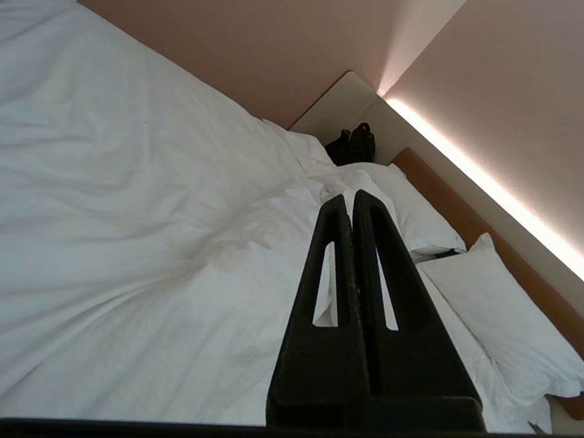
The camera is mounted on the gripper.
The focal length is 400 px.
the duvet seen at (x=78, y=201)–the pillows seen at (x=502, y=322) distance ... 148 cm
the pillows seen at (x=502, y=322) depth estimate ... 146 cm
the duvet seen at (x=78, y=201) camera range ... 58 cm
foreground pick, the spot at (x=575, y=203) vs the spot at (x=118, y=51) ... The spot at (x=118, y=51)
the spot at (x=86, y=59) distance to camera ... 117 cm
